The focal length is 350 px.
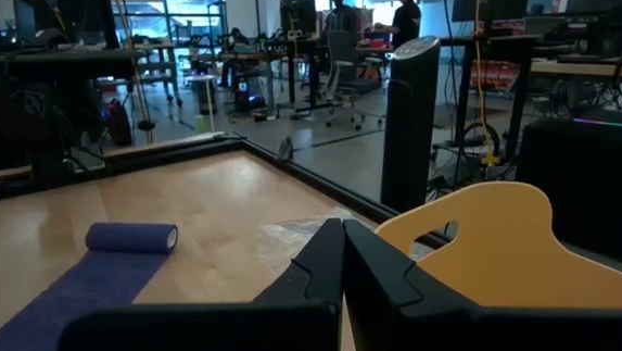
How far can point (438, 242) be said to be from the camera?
16.06 inches

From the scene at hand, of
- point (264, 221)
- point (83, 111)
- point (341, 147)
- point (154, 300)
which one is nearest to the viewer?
point (154, 300)

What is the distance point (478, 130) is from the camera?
109.75 inches

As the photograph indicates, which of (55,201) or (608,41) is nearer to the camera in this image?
(55,201)

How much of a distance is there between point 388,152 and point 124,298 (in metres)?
0.85

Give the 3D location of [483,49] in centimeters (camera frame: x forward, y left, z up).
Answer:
(227.9, -112.6, 82.1)

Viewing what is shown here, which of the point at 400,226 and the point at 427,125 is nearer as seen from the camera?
the point at 400,226

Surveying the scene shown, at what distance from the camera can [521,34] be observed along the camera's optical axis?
2.27 m

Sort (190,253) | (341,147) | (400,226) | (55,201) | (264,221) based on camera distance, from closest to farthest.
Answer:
(400,226), (190,253), (264,221), (55,201), (341,147)

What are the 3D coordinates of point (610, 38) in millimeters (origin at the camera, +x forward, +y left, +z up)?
(1988, -1707, 779)

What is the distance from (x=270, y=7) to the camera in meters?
5.03

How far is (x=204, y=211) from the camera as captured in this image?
1.694ft

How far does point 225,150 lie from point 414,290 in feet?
2.46

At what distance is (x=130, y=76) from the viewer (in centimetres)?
101.6

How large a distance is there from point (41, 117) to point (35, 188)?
0.420ft

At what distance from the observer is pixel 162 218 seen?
49.8 centimetres

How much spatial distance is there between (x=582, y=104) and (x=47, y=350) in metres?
2.72

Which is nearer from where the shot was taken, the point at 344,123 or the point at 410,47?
the point at 410,47

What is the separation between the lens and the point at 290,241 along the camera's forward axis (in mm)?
428

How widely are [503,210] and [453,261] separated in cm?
5.8

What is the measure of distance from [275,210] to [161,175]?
270 millimetres

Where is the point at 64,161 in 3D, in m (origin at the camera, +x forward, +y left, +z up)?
(0.623, 0.444, 0.025)

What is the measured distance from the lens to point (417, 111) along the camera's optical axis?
965 mm
